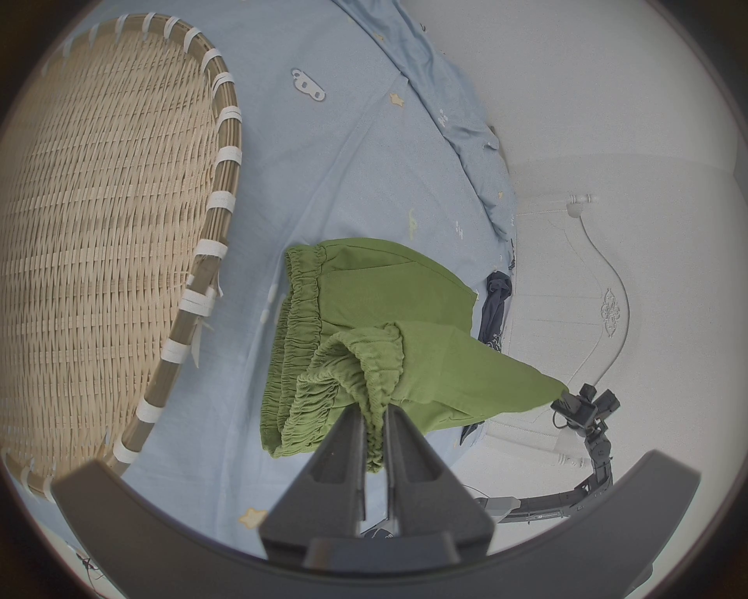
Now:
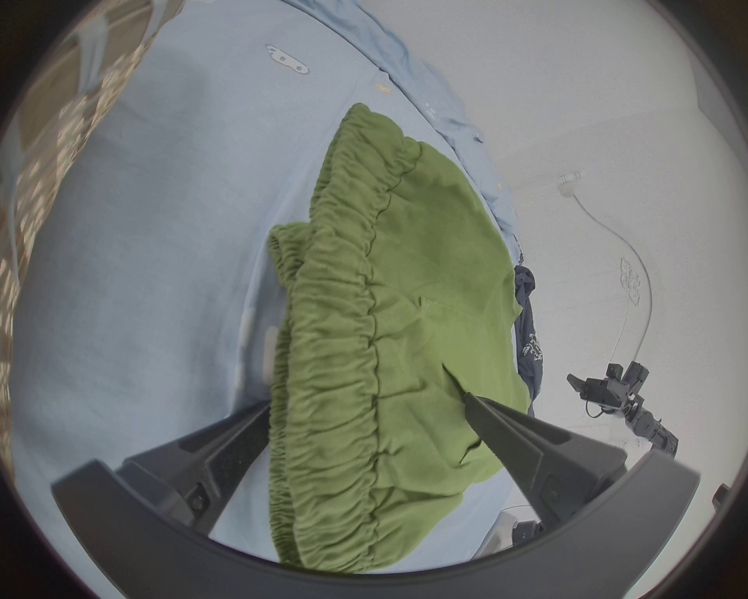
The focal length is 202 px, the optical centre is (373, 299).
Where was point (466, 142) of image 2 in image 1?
[474, 150]
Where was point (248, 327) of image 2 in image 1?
[270, 294]
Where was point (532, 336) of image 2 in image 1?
[496, 336]
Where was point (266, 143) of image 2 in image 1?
[286, 181]
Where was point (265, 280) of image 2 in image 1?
[280, 271]
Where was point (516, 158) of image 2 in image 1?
[535, 166]
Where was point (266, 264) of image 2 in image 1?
[282, 263]
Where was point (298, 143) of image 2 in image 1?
[307, 179]
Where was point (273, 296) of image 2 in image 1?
[284, 280]
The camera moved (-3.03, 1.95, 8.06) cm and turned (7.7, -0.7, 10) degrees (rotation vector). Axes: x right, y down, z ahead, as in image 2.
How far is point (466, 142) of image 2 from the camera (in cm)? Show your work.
Match in image 1: (474, 150)
Lens distortion: too large to triangulate
Estimated depth ≈ 42.2 cm
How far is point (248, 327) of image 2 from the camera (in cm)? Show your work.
Match in image 1: (270, 294)
Lens distortion: too large to triangulate
Estimated depth ≈ 7.1 cm
